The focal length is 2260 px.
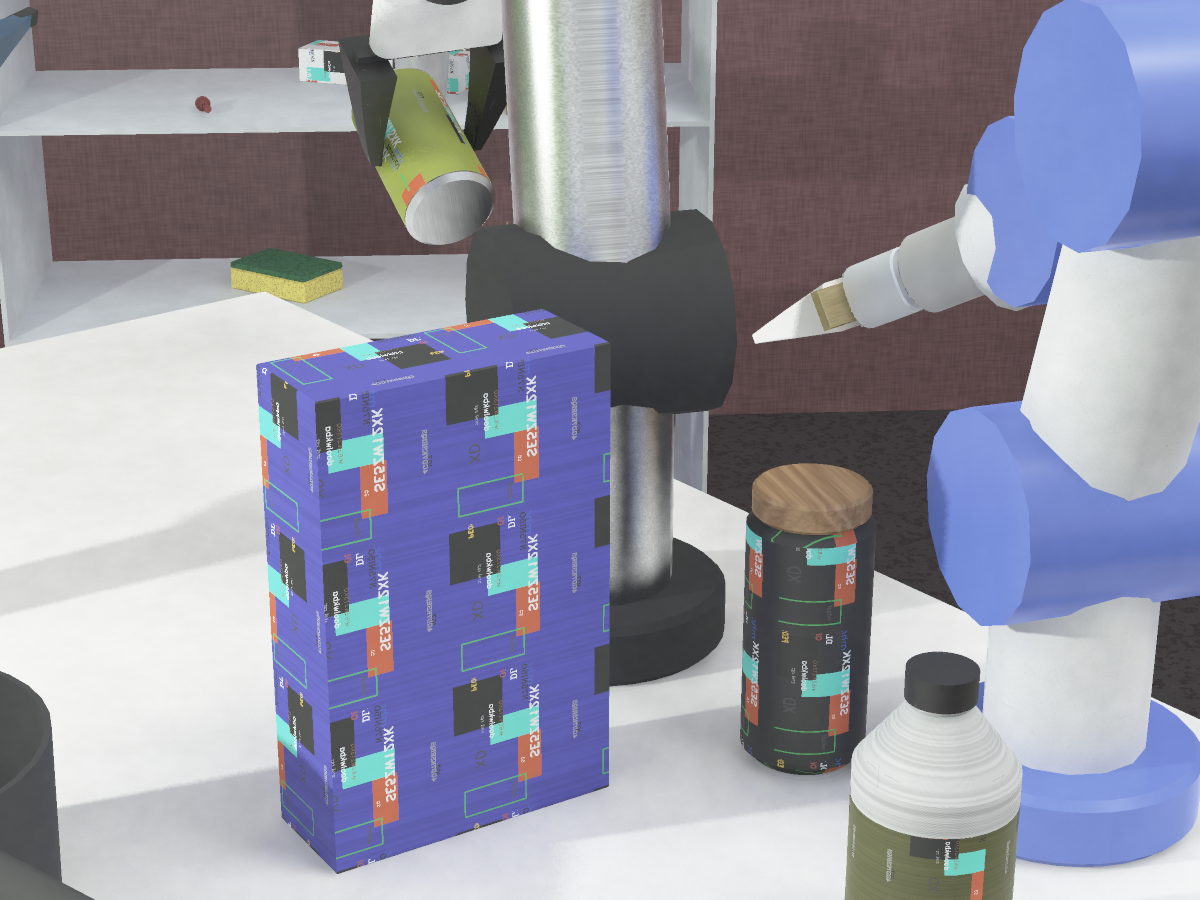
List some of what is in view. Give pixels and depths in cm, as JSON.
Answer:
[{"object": "box", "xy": [437, 580], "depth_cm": 101.6}, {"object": "bottle", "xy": [934, 794], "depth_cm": 90.1}]

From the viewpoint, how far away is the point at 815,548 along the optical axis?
1072 millimetres

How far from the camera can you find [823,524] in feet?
3.51

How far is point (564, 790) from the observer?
109.7 cm

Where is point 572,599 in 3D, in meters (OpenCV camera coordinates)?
(-0.013, 0.070, 1.062)

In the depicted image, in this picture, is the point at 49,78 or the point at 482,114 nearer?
the point at 482,114

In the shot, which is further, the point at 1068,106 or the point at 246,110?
the point at 246,110

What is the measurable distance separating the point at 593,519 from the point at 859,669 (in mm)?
160

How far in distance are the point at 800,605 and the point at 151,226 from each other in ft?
7.60

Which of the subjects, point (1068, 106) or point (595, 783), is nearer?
point (1068, 106)

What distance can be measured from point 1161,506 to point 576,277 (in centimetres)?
32.1

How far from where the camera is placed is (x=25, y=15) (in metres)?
1.61

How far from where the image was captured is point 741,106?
3.24 metres

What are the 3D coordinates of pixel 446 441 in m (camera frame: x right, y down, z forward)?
(-0.067, -0.004, 0.995)

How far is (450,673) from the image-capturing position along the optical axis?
103.7cm

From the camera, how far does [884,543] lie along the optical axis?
296.6cm

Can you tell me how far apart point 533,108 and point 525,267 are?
0.08 meters

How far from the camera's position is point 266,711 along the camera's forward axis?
1.18m
